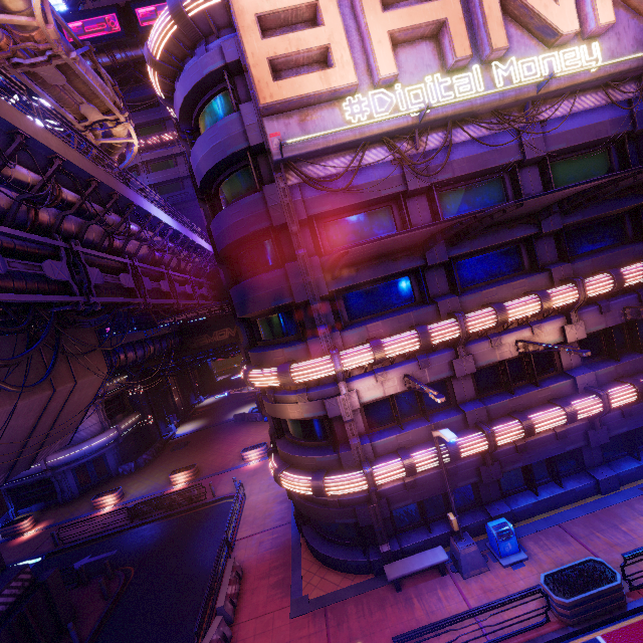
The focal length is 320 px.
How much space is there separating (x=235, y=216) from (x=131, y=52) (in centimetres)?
3945

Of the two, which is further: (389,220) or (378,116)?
(389,220)

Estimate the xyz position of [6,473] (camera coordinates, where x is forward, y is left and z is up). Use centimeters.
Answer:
(1431, 1402, -678)

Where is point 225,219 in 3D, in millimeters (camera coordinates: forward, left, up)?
(13055, 3896, 4141)

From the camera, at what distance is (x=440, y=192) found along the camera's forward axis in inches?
531

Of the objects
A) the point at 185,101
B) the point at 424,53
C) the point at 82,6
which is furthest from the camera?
the point at 82,6

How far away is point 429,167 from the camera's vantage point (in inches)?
499

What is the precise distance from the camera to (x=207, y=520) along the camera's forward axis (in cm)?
2062

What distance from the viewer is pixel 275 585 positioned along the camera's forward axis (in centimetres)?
1414

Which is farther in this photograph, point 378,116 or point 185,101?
point 185,101

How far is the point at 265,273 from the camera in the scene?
12664mm

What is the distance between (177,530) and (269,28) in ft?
85.9

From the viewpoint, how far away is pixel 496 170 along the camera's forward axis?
1327 cm

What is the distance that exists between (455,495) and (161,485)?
24051 millimetres

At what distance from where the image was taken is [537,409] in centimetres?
1335

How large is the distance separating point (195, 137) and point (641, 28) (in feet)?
59.6

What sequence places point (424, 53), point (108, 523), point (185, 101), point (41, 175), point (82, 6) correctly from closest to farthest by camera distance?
point (41, 175)
point (424, 53)
point (185, 101)
point (108, 523)
point (82, 6)

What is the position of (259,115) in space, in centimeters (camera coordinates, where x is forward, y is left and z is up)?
(1173, 225, 753)

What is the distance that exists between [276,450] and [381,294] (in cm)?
936

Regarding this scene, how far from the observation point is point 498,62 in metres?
11.5

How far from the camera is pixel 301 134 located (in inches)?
439

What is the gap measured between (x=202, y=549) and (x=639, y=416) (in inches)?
895

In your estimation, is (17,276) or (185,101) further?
(185,101)
